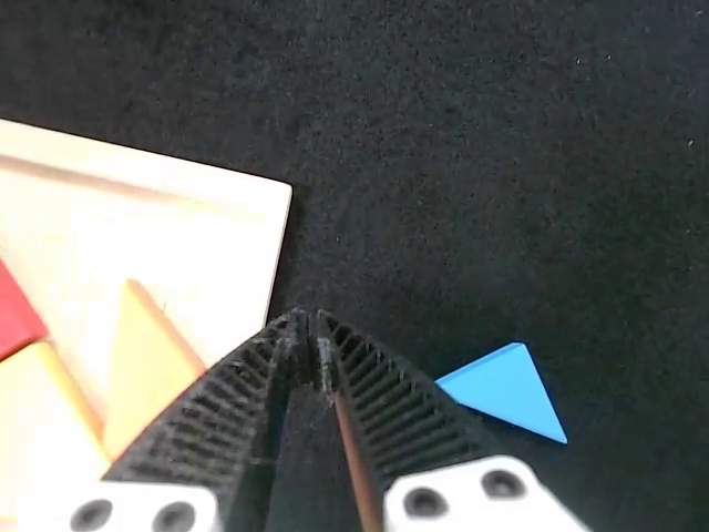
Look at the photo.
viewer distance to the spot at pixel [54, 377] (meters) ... 0.145
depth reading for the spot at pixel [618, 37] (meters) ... 0.177
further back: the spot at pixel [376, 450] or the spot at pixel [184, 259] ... spot at pixel [184, 259]
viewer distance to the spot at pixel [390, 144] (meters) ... 0.167
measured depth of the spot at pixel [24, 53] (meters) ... 0.159
